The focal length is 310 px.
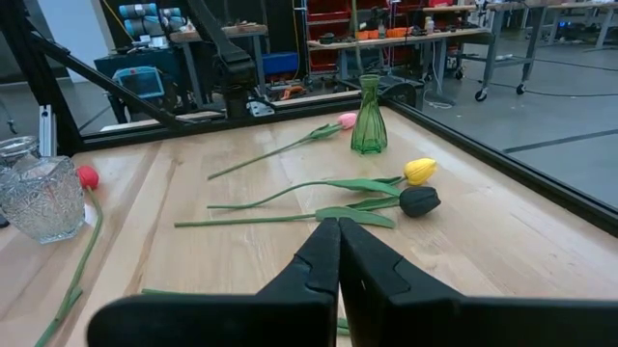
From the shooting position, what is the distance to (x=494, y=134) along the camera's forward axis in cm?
258.7

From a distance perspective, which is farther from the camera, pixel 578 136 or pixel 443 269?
pixel 578 136

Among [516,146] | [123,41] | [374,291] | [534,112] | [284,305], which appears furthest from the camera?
[123,41]

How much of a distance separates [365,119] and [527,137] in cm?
258.1

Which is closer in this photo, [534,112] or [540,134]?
[540,134]

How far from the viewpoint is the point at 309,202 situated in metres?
0.43

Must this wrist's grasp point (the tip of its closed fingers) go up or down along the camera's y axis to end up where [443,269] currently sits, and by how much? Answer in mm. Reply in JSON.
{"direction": "down", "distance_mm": 73}

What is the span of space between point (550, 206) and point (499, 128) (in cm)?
273.5

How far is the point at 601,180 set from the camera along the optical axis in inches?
73.64

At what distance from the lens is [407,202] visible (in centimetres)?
36.6

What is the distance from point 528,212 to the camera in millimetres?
367

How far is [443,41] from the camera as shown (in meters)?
3.41

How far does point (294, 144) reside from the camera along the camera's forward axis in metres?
0.61

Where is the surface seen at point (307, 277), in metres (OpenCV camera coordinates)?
(-0.001, 0.021, 0.064)

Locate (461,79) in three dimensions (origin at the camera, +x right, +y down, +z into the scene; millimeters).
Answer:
(2075, -1318, 4275)

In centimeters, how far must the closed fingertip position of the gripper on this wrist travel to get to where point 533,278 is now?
27.1

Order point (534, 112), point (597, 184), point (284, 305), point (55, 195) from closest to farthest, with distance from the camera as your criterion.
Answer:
1. point (284, 305)
2. point (55, 195)
3. point (597, 184)
4. point (534, 112)

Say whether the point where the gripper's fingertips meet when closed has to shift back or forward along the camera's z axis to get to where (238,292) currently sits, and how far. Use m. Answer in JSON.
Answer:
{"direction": "forward", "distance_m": 0.188}

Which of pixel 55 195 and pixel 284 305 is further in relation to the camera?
pixel 55 195

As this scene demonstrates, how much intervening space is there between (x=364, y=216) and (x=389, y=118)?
0.39 meters

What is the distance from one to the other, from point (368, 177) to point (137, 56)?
2.54 meters

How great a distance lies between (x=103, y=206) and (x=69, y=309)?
7.89 inches

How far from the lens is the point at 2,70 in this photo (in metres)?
3.94

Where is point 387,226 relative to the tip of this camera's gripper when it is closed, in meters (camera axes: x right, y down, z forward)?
(0.080, 0.041, 0.254)

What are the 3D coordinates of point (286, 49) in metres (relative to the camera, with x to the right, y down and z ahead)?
(-0.349, -1.836, 4.556)

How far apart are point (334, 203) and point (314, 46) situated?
3.13 m

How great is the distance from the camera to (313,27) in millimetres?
4046
